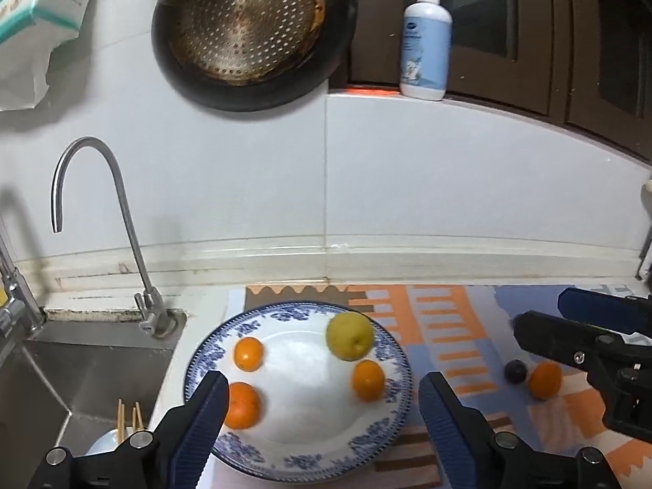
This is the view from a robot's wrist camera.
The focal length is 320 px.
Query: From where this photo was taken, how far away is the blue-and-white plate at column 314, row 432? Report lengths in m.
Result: 0.260 meters
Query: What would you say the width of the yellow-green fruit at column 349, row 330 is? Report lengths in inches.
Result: 1.9 inches
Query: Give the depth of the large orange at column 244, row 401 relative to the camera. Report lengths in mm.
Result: 250 millimeters
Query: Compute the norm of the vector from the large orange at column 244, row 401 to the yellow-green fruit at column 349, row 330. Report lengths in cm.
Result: 12.0 centimeters
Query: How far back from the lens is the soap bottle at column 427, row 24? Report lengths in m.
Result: 0.268 meters
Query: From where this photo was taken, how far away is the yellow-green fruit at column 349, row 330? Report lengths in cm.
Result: 30.9 centimeters
